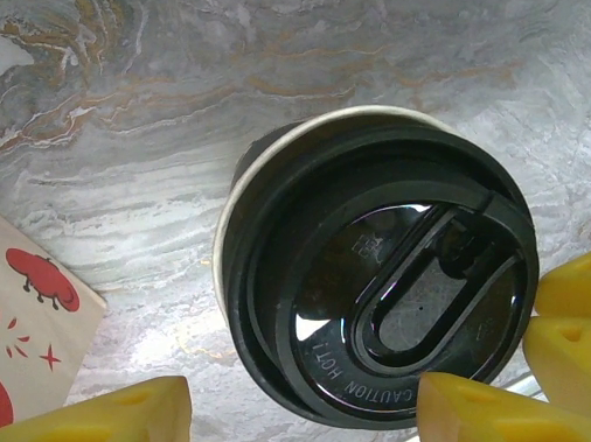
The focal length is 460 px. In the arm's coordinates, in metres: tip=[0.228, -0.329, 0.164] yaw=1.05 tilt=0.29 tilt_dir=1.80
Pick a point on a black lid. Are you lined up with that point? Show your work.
Black lid: pixel (383, 286)
Going straight down, the gripper lands at: (286, 359)
Error right in the image ≈ 0.023 m
Error up in the image ≈ 0.018 m
Image right, in the arm's axes = (cos(yaw), sin(yaw)) = (cos(1.05), sin(1.05)) = (0.498, 0.867)
Image up, in the arm's axes = (-sin(yaw), cos(yaw)) = (-0.867, 0.498)
Move = error right × image right + error up × image up = 0.023 × (0.498, 0.867) + 0.018 × (-0.867, 0.498) = (-0.004, 0.029) m
Goal = tip + move = (0.228, -0.329) + (-0.004, 0.029) = (0.224, -0.300) m
Length of the move = √((-0.004)² + 0.029²) = 0.029 m
Lined up (within 0.02 m)? 0.029 ≥ 0.02, so no
